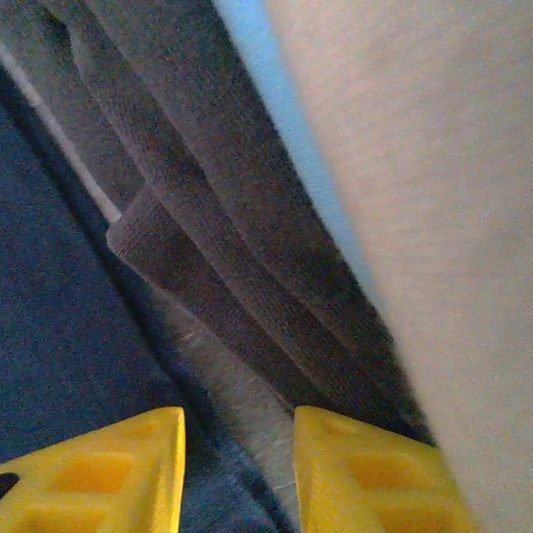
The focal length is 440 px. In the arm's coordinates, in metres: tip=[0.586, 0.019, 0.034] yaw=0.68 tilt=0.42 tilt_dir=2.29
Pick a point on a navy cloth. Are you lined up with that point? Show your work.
Navy cloth: at (23, 341)
Spot straight below the gripper: (241, 412)
Offset right in the picture ≈ -0.051 m
Offset up in the picture ≈ 0.016 m
Picture right, in the arm's axes = (cos(yaw), sin(yaw)) = (cos(0.68), sin(0.68)) = (0.778, 0.629)
Picture up, in the arm's axes = (-sin(yaw), cos(yaw)) = (-0.629, 0.778)
Move = offset right × picture right + offset up × picture up = -0.051 × (0.778, 0.629) + 0.016 × (-0.629, 0.778) = (-0.050, -0.020) m
Target = tip + move = (0.586, 0.019) + (-0.050, -0.020) = (0.536, -0.001) m
Distance to move = √((-0.050)² + (-0.020)²) = 0.054 m
Lined up (within 0.02 m)? 0.054 ≥ 0.02, so no
